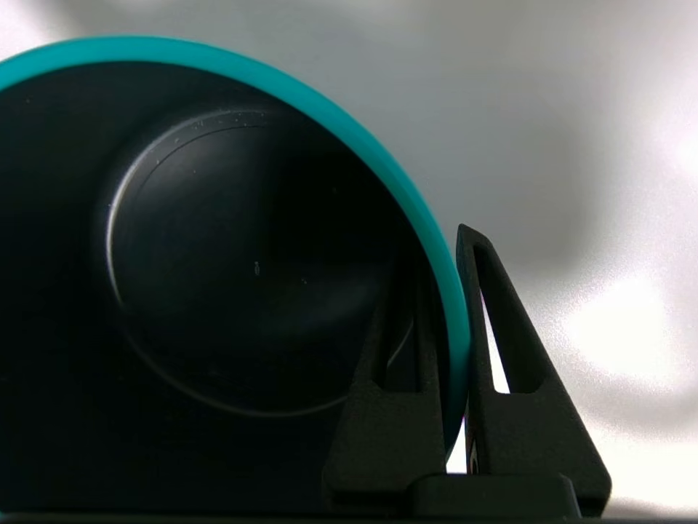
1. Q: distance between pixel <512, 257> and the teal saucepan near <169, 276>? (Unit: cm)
10.0 centimetres
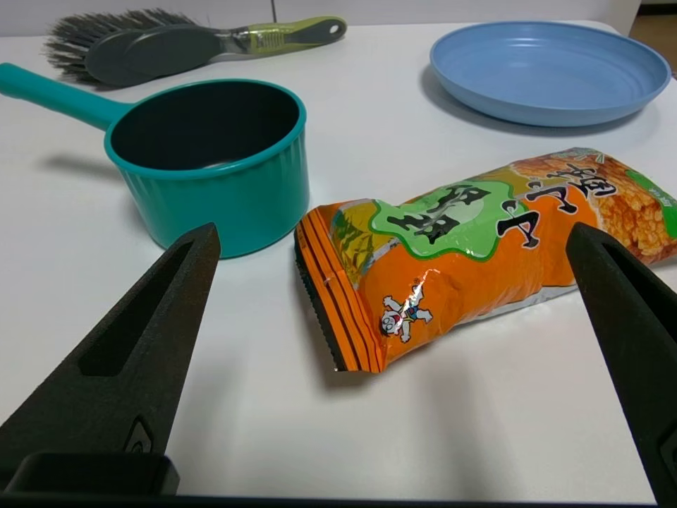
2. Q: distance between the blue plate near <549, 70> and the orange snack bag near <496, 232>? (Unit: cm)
32.5 centimetres
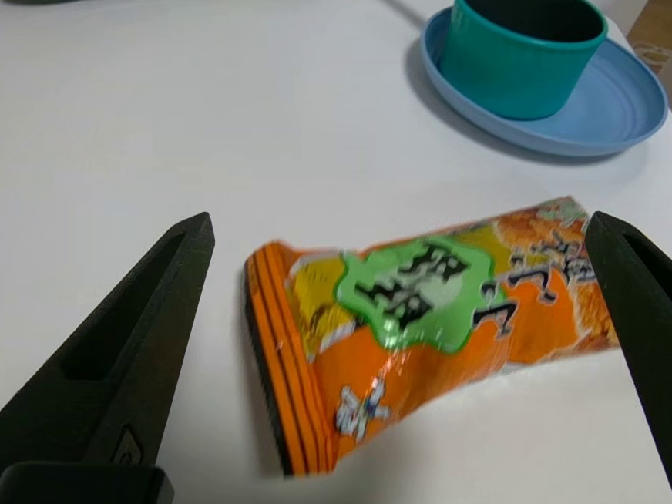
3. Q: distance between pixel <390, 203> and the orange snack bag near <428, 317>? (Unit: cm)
12.9 centimetres
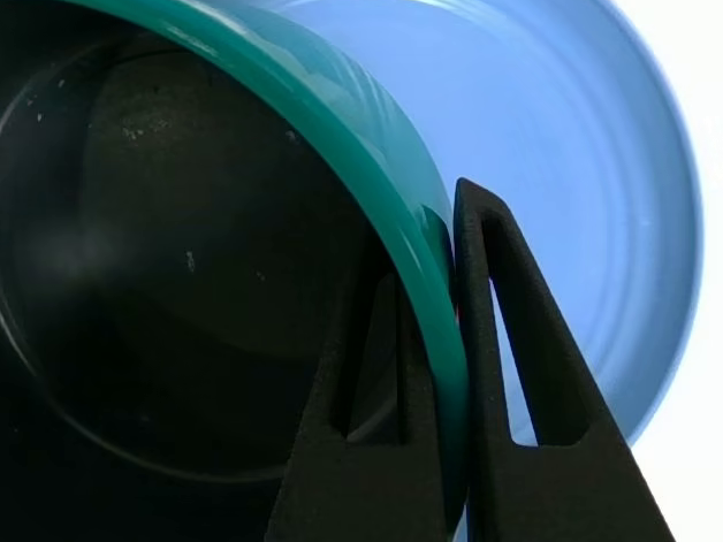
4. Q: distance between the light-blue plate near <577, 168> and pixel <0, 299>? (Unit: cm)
19.3 centimetres
